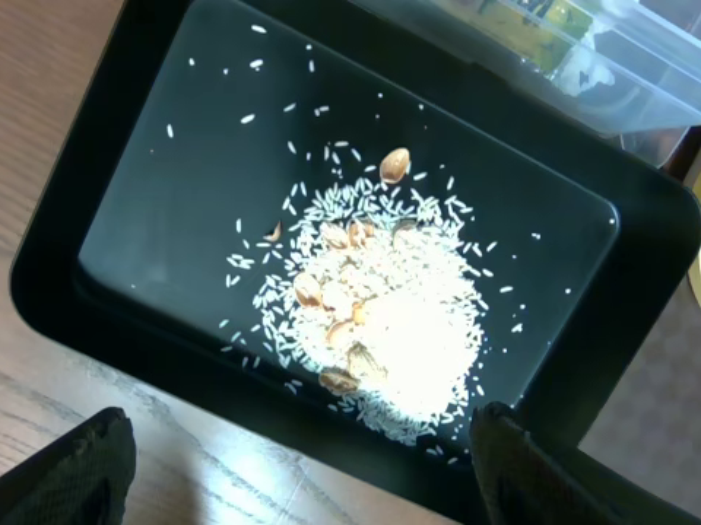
* **sideways move to the black tray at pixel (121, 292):** left: 9.3 cm
* **the black tray depth (from camera):** 25.0 cm
